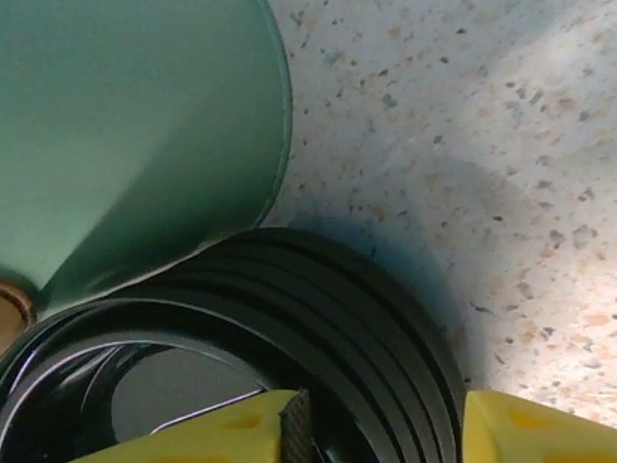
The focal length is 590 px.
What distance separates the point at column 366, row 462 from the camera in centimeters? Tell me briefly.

About 10.1 centimetres from the camera.

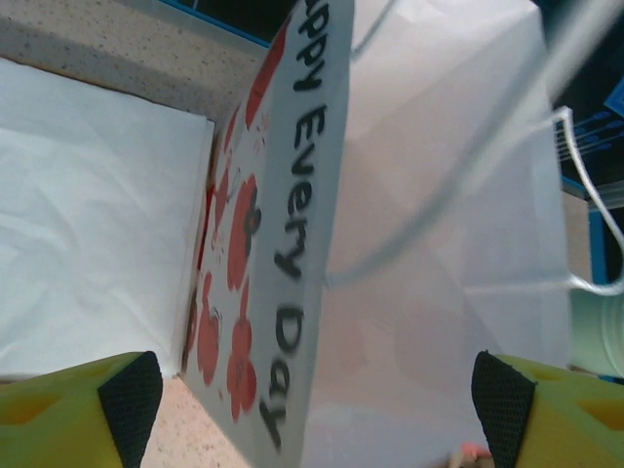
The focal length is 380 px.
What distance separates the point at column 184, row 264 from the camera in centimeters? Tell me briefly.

About 28.8 centimetres from the camera.

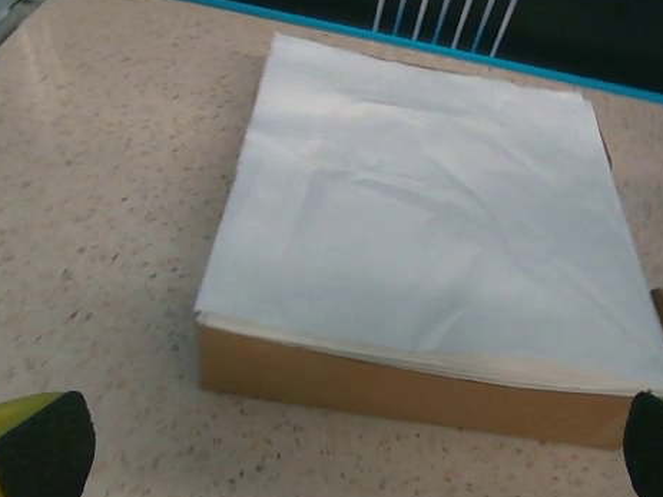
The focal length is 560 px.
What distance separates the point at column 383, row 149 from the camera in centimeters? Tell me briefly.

About 29.2 centimetres from the camera.

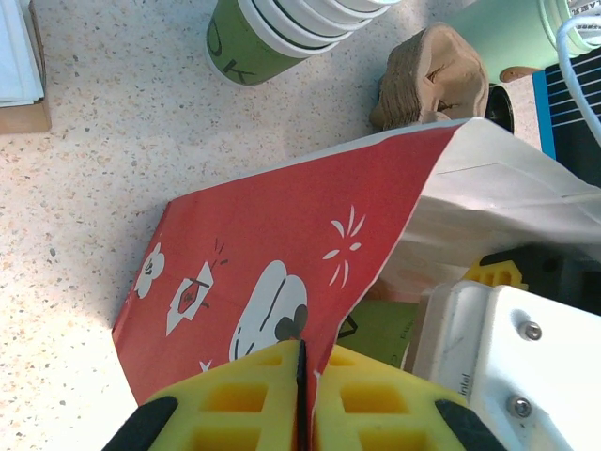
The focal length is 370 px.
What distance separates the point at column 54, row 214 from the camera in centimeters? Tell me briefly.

About 25.5 centimetres from the camera.

